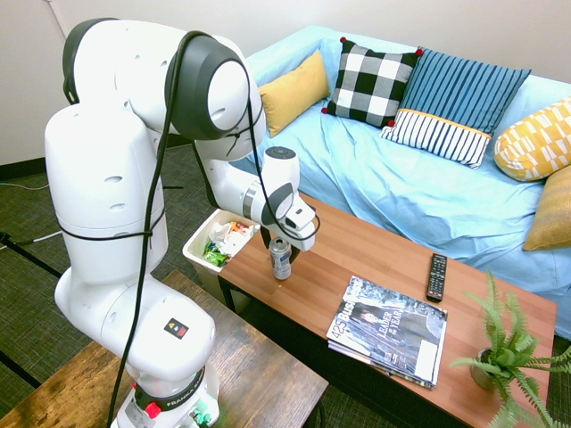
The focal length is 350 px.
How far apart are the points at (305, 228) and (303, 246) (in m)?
0.05
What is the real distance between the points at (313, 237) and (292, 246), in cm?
7.5
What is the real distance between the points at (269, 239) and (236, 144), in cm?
50.2
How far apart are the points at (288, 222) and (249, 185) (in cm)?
15.7
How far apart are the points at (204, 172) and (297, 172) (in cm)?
20.7
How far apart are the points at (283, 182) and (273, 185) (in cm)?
2.9
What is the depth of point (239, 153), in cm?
55.6
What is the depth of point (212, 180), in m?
0.72
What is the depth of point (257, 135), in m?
0.54
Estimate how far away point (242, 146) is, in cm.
54.2
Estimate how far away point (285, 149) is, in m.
0.78
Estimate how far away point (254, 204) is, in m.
0.72
